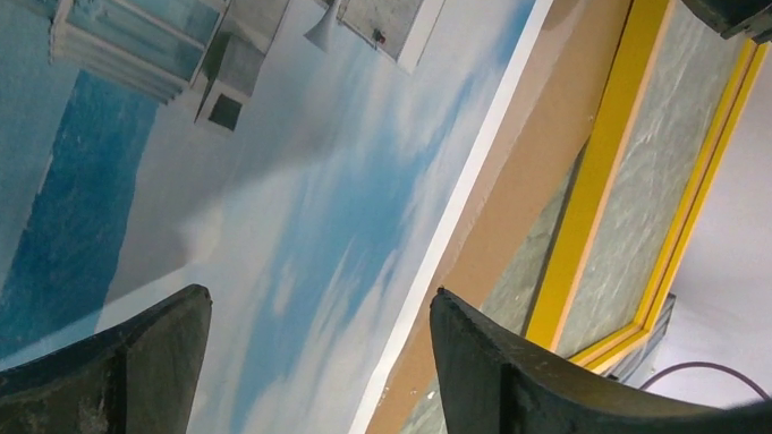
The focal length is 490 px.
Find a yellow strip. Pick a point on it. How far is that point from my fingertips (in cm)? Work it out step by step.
Where the fingertips would meet: pixel (317, 295), depth ≈ 14.9 cm
Yellow strip: pixel (644, 31), depth ≈ 30.6 cm
Forward = object depth - fingertip depth = 30.6 - 14.9 = 15.7 cm
Right of the fingertips ≈ 20.0 cm
Down from the fingertips ≈ -14.8 cm
Straight-line distance = √(forward² + right² + down²) = √(15.7² + 20.0² + (-14.8)²) = 29.4 cm
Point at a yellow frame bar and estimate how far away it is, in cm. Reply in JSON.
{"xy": [601, 356], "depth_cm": 51.8}
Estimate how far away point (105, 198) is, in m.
0.140
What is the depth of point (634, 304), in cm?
58.2
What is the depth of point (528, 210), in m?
0.314
